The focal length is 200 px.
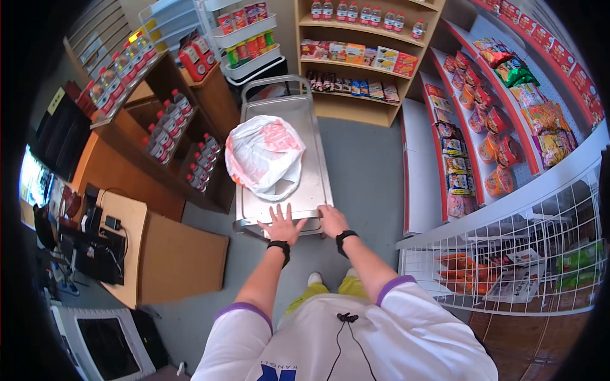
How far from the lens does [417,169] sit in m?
1.48

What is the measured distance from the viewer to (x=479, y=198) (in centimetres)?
67.0

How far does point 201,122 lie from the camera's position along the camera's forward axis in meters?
1.04

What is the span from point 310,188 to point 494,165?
0.94 metres

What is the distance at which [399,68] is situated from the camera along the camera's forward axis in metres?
1.23

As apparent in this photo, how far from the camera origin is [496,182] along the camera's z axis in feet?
1.91

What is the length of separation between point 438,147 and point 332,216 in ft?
3.57

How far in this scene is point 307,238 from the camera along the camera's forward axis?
165.4 centimetres

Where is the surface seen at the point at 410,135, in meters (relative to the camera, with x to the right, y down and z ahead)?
(0.891, -0.584, 1.677)

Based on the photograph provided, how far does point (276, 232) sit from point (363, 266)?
0.28 metres

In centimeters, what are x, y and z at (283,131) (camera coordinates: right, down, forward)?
(-17.0, -31.6, 92.0)

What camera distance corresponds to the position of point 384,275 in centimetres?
36.0

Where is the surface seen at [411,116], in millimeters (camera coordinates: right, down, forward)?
(934, -794, 1679)

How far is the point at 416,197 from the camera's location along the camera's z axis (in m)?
1.41

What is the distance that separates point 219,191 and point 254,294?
3.978 feet

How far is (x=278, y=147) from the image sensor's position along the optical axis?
0.89m
